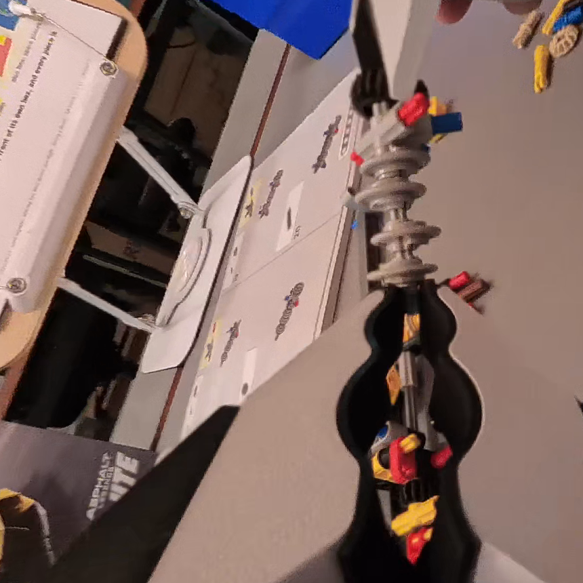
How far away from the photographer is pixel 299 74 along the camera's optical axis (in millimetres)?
558

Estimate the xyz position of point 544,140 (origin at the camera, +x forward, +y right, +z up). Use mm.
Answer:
(206, 100, 59)

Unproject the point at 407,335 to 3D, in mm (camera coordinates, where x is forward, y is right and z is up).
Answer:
(142, 32, -12)

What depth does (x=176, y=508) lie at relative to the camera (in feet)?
0.260

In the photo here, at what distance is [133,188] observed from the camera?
2.422 meters

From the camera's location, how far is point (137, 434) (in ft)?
1.880

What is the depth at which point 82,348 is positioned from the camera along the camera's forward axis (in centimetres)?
203.4

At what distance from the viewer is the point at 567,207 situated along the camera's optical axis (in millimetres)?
181

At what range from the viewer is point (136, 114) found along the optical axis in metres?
1.828

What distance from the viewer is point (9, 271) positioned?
0.471 meters

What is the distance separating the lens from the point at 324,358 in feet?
0.355

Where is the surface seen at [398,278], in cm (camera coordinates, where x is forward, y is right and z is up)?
(13.5, 2.8, 0.3)
